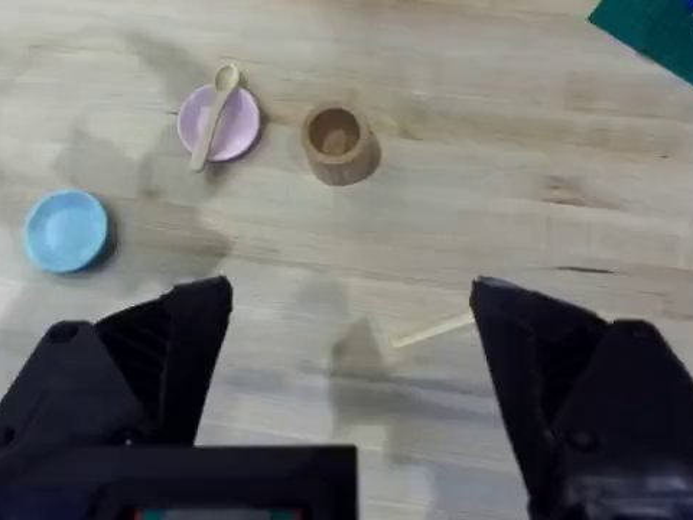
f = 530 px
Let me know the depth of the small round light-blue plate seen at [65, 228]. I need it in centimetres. Maybe 49.8 centimetres.
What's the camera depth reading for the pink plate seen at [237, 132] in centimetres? About 50.3 centimetres.
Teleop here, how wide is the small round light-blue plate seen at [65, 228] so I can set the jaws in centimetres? The small round light-blue plate seen at [65, 228]: about 7.9 centimetres.
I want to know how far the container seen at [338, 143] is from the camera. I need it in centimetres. Looks like 47.8 centimetres.
